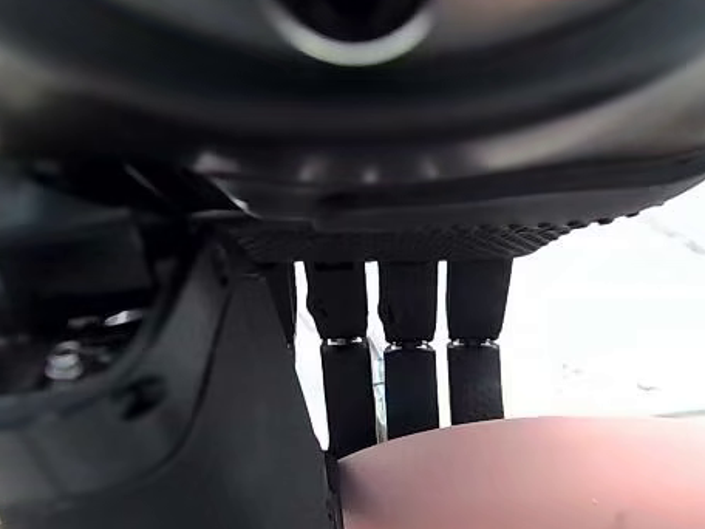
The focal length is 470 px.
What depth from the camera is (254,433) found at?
0.07 m

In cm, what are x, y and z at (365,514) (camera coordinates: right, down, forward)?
(0.3, 5.3, 9.6)

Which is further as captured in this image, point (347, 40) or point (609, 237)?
point (609, 237)

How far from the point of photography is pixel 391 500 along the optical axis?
0.314 ft

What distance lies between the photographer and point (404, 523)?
9.5cm

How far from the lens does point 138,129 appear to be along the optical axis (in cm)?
5.5

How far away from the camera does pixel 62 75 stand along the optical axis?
51 mm

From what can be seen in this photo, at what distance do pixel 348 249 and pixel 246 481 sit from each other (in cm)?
4.1

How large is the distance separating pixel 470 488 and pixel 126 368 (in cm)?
7.3

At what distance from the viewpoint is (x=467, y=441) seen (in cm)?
9.5

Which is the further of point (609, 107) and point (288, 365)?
point (288, 365)

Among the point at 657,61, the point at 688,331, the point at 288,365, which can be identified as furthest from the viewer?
the point at 688,331

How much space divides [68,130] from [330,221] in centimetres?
3.1

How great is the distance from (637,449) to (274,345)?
0.07 meters

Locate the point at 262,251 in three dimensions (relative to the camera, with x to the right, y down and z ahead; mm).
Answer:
(-15, -2, 80)

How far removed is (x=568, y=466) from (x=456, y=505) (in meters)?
0.02

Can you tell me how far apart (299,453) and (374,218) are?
39 mm

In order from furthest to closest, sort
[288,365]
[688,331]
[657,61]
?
[688,331]
[288,365]
[657,61]

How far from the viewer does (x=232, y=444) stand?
0.06 meters

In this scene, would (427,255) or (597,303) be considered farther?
(597,303)

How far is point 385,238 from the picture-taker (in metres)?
0.08

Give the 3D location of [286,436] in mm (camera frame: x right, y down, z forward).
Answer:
(-10, 26, 71)

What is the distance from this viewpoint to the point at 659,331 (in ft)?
1.45
